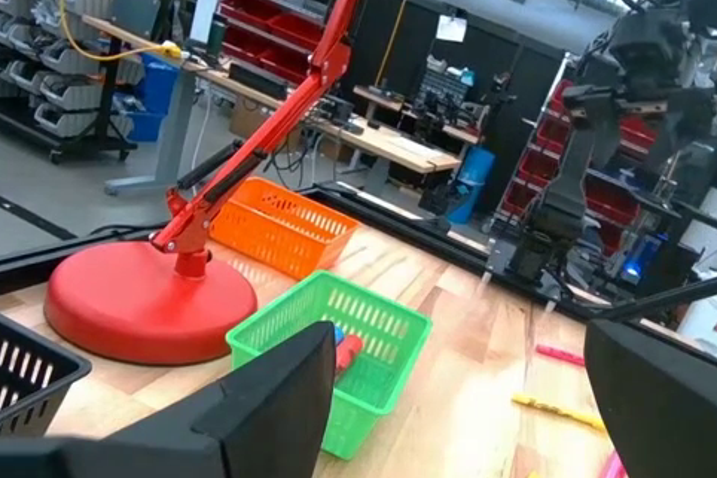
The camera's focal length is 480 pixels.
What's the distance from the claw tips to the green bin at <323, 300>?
13.5 inches
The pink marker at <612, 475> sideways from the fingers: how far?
6.0 inches right
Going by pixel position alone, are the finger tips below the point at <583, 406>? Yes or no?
no
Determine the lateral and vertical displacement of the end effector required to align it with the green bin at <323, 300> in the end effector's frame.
4.0 inches left, 5.0 inches down
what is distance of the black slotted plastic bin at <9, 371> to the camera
9.8 inches
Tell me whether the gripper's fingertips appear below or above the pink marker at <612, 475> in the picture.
above
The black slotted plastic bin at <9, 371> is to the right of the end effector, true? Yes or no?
no
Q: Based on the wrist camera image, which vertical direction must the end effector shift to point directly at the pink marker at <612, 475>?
down
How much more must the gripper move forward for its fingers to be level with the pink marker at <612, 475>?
8.9 inches
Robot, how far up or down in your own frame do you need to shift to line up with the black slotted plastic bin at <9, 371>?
3.3 inches down
